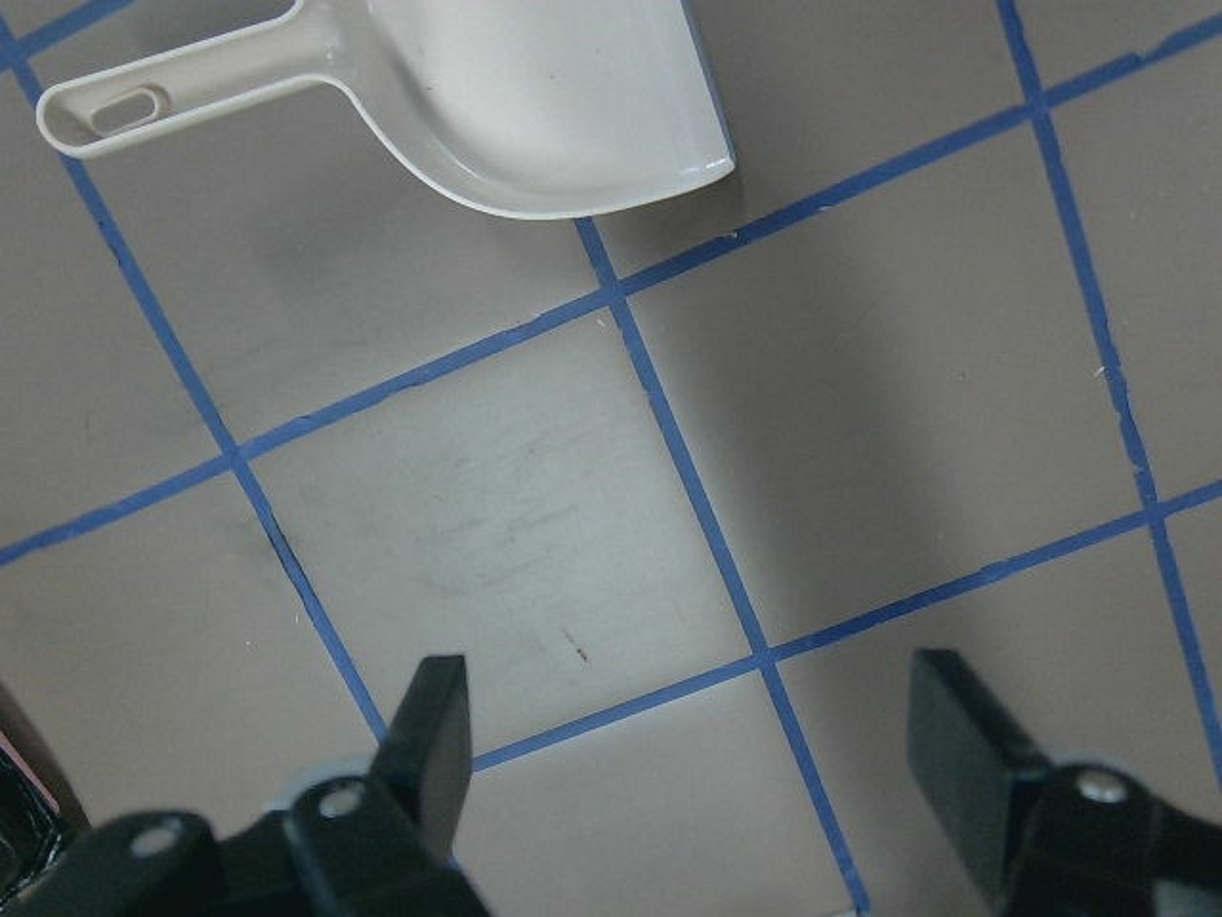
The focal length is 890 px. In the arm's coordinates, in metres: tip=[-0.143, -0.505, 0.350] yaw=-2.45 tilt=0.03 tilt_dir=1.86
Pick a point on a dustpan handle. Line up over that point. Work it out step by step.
Dustpan handle: at (69, 123)
Where the gripper would land: (668, 382)
Gap right in the image ≈ -0.269 m
Gap up in the image ≈ 0.134 m
Image right, in the arm's axes = (cos(yaw), sin(yaw)) = (cos(-2.45), sin(-2.45)) = (-0.770, -0.638)
Image up, in the arm's axes = (-sin(yaw), cos(yaw)) = (0.638, -0.770)
Move = gap right × image right + gap up × image up = -0.269 × (-0.770, -0.638) + 0.134 × (0.638, -0.770) = (0.293, 0.068) m
Goal = tip + move = (-0.143, -0.505) + (0.293, 0.068) = (0.150, -0.437) m
Length of the move = √(0.293² + 0.068²) = 0.301 m
Lined up before the move (within 0.02 m)? 0.301 ≥ 0.02, so no
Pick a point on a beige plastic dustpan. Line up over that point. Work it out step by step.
Beige plastic dustpan: at (537, 109)
Where the gripper would land: (668, 382)
Gap right in the image ≈ -0.065 m
Gap up in the image ≈ 0.143 m
Image right, in the arm's axes = (cos(yaw), sin(yaw)) = (cos(-2.45), sin(-2.45)) = (-0.770, -0.638)
Image up, in the arm's axes = (-sin(yaw), cos(yaw)) = (0.638, -0.770)
Move = gap right × image right + gap up × image up = -0.065 × (-0.770, -0.638) + 0.143 × (0.638, -0.770) = (0.141, -0.069) m
Goal = tip + move = (-0.143, -0.505) + (0.141, -0.069) = (-0.002, -0.574) m
Length of the move = √(0.141² + (-0.069)²) = 0.157 m
Lined up before the move (within 0.02 m)? 0.157 ≥ 0.02, so no
